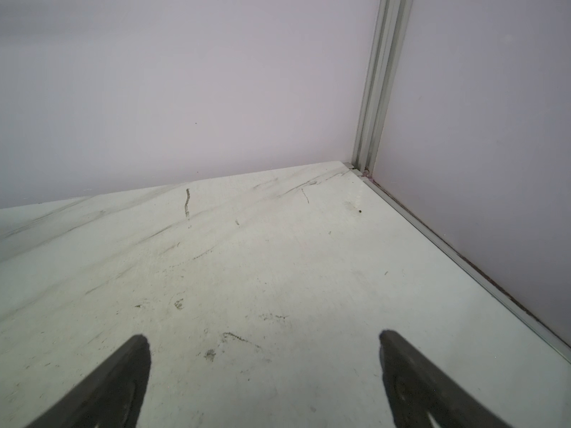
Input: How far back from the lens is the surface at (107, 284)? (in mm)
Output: Roughly 225 millimeters.
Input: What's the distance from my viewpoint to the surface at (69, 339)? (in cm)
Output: About 18 centimeters from the camera.
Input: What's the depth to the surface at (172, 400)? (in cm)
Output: Roughly 16 centimeters.
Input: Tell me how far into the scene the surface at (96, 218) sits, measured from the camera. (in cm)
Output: It's roughly 30 centimeters from the lens.
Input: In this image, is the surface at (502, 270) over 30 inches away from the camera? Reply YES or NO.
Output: NO
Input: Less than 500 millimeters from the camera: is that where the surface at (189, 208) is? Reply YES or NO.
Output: YES
